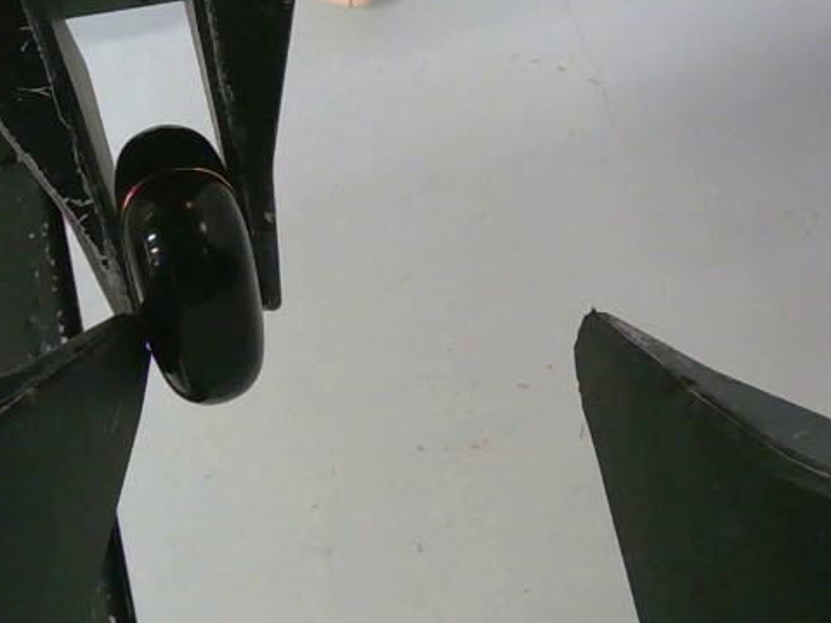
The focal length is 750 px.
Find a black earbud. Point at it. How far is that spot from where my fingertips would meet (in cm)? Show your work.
Where the fingertips would meet: at (361, 329), depth: about 14.9 cm
Black earbud: at (186, 240), depth: about 13.1 cm
Forward = object depth - fingertip depth = 13.1 - 14.9 = -1.8 cm
Right of the fingertips: about -3.1 cm
Down from the fingertips: about -1.8 cm
Total distance = sqrt(forward^2 + right^2 + down^2) = sqrt((-1.8)^2 + (-3.1)^2 + (-1.8)^2) = 4.0 cm
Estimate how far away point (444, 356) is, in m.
0.395
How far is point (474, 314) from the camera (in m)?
0.399
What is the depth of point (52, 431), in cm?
10.3
